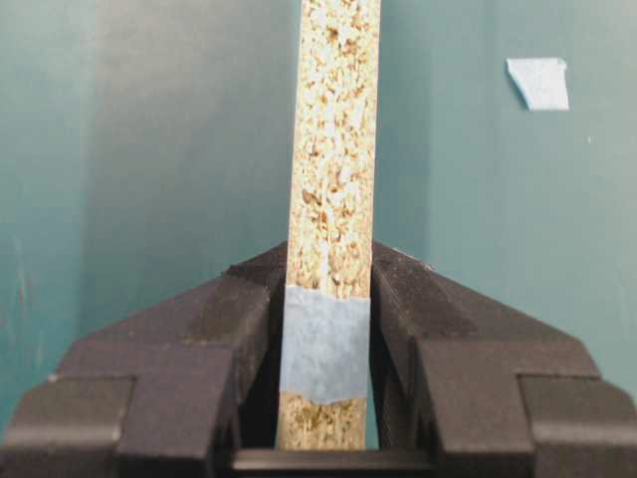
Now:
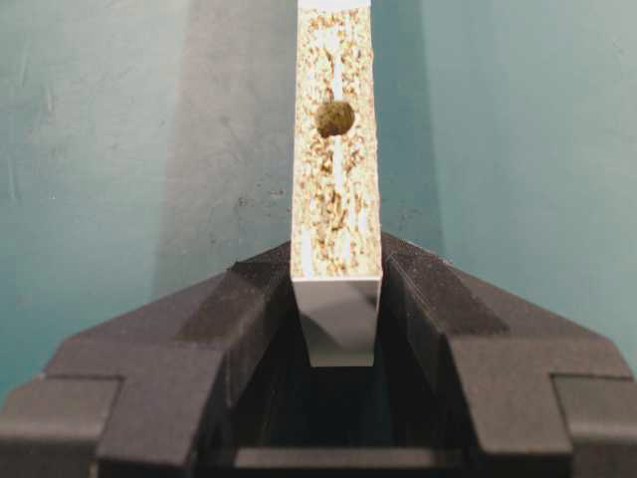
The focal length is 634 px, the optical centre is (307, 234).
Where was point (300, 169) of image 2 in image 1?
moved
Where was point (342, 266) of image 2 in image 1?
moved
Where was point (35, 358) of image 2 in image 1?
out of view
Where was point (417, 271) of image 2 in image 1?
on the gripper
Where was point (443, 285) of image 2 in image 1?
on the gripper
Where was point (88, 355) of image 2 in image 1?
on the gripper
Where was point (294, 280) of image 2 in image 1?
moved
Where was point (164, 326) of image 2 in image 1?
on the gripper
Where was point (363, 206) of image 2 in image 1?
moved
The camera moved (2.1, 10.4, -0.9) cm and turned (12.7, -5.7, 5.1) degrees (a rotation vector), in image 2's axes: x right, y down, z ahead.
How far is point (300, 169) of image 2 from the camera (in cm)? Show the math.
In image 1: it moved, so can't triangulate
Depth by eye ≈ 12.5 cm
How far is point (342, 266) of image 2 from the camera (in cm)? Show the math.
In image 1: it moved, so can't triangulate
Depth by eye ≈ 11.5 cm
